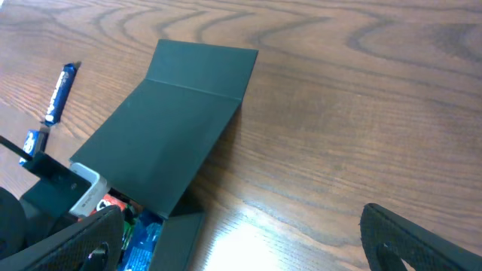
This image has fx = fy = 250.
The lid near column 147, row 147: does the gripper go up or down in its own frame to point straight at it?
down
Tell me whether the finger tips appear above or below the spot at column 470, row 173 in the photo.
below
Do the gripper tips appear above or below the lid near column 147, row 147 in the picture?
below
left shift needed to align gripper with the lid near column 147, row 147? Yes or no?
yes
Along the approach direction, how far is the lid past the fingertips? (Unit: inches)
approx. 9.0 in
